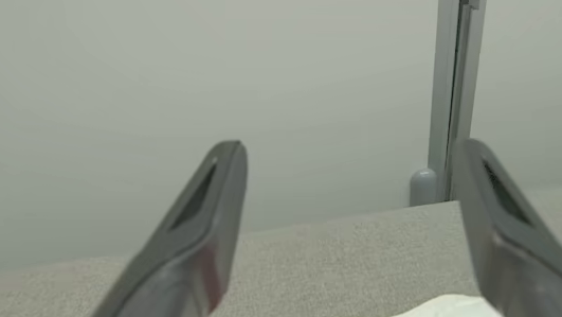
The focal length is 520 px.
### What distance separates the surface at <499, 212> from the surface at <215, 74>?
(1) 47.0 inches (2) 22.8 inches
2

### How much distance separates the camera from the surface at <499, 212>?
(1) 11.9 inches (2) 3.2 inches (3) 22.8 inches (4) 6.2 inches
2

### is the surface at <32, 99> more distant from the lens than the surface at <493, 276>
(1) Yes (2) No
1

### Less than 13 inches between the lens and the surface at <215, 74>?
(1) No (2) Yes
1

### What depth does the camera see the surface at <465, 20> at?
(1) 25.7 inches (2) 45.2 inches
1

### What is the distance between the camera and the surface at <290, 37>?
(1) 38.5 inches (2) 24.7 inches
2

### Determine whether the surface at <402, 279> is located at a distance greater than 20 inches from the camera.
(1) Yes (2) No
2

